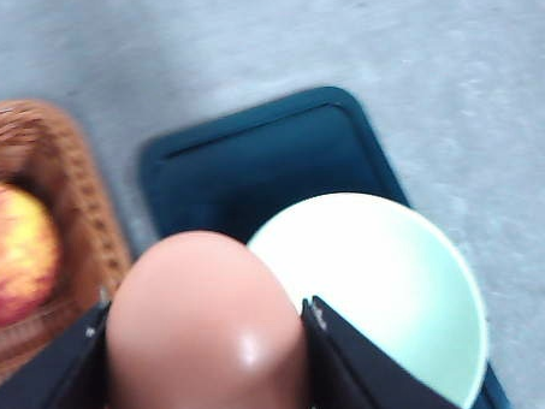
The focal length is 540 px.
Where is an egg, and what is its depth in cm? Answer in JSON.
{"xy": [211, 395], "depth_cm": 9.7}
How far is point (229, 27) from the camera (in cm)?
40.1
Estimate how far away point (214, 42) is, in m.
0.395
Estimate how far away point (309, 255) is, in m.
0.332
